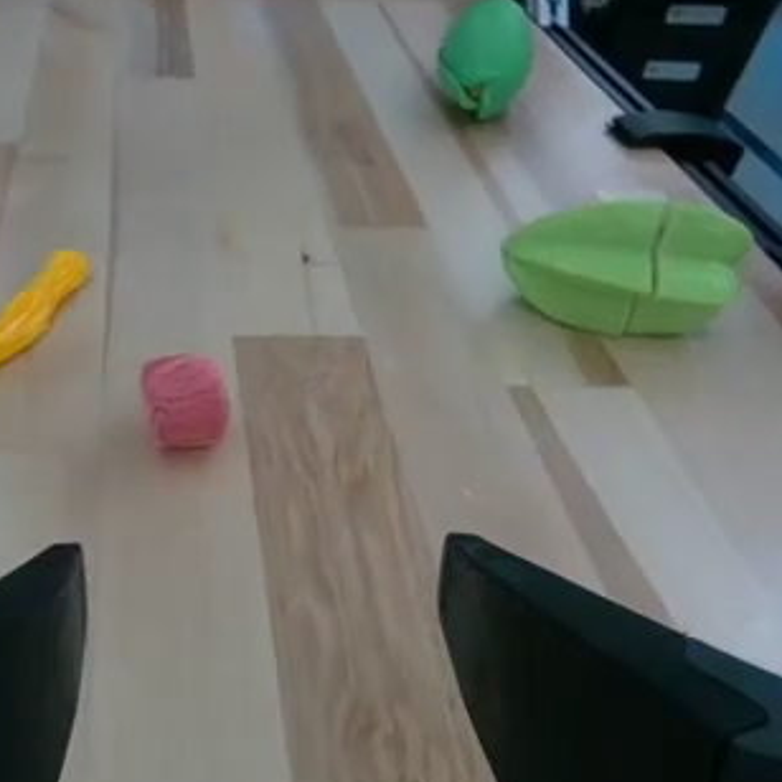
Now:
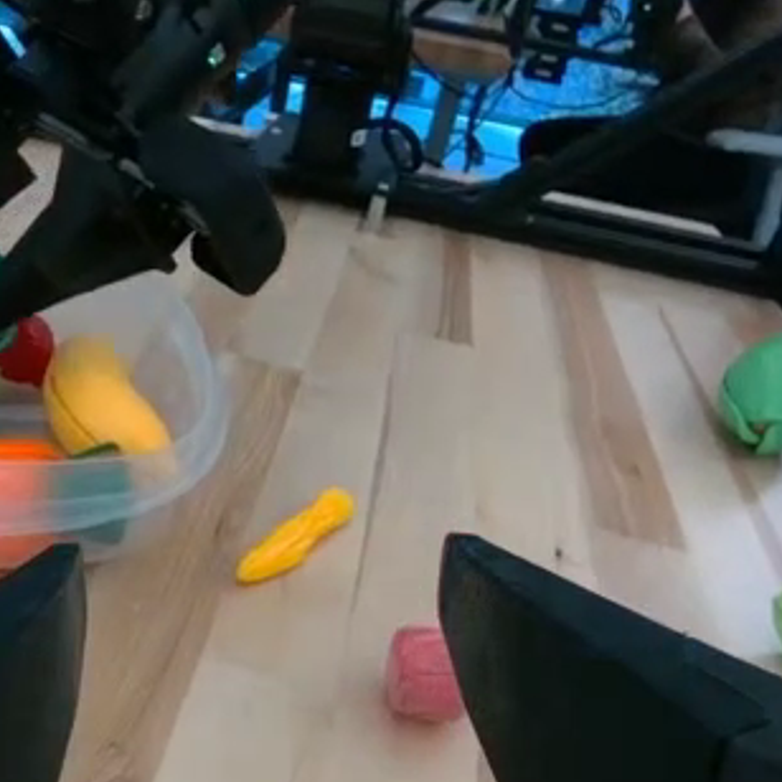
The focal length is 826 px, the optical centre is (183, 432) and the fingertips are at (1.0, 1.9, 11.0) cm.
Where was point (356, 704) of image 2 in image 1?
[124, 455]
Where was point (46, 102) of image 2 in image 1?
out of view
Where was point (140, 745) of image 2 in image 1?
out of view
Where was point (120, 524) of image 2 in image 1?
out of view
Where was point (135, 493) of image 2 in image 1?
out of view
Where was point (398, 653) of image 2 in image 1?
[147, 389]
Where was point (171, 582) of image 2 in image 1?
out of view
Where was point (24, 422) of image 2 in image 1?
out of view
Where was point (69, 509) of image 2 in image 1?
out of view
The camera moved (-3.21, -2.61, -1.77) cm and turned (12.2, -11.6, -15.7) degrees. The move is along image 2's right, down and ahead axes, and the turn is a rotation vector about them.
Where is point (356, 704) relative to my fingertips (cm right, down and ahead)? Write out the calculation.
Match in image 1: (124, 455)
Lens distortion: small
Corrected for the turn = (124, 455) rotated by (-12.2, 11.6, 15.7) degrees = (262, 639)
Shift in x = 262 - 356 = -94 px
Pixels from centre = 262 - 183 = 79 px
Depth = (focal length · move right - pixels from centre · move ahead) / shift = (826 · (-3.21) - 79 · (-1.77)) / (-94) = (-2651.46 - (-139.83)) / (-94) = -2511.63 / (-94) = 26.7 cm
Right of the camera = (x - centre x) · depth / focal length = (356 - 183) · 26.7 / 826 = 5.6 cm
Down from the camera = (y - centre y) · depth / focal length = (704 - 432) · 26.7 / 826 = 8.8 cm
Offset = (right, down, depth) - fingertips = (5.6, 8.8, 26.7) - (1.0, 1.9, 11.0) = (4.6, 6.9, 15.7) cm
Between the fingers? no
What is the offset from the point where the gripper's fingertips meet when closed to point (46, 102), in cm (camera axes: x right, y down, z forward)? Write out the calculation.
Match in image 1: out of view, so can't triangulate
Depth by eye ≈ 31.6 cm
Right of the camera = (x - centre x) · depth / focal length = (46 - 183) · 31.6 / 826 = -5.2 cm
Down from the camera = (y - centre y) · depth / focal length = (102 - 432) · 31.6 / 826 = -12.6 cm
Offset = (right, down, depth) - fingertips = (-5.2, -12.6, 31.6) - (1.0, 1.9, 11.0) = (-6.2, -14.5, 20.6) cm
Between the fingers? no
